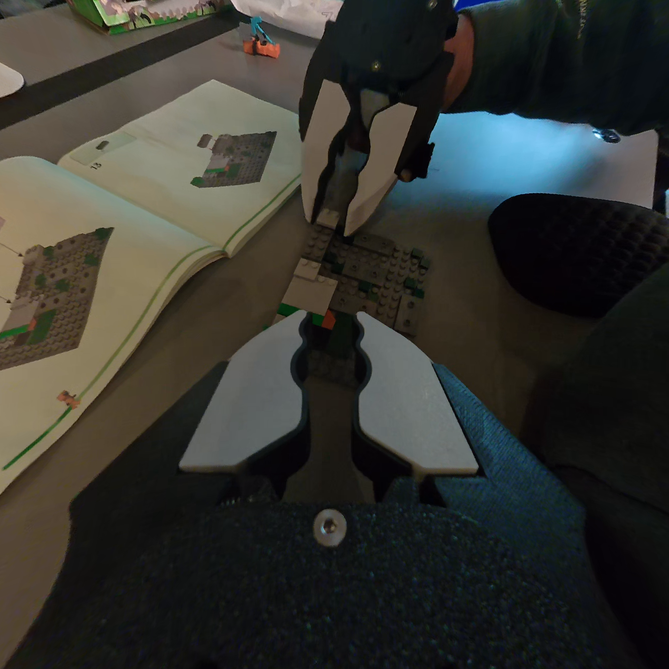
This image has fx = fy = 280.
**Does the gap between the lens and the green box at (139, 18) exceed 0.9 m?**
No

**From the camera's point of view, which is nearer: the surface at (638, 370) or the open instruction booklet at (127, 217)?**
The surface at (638, 370)

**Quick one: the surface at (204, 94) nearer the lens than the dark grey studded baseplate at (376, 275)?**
No

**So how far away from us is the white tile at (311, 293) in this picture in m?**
Approximately 0.203 m

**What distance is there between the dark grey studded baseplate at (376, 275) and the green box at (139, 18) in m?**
Approximately 0.469 m

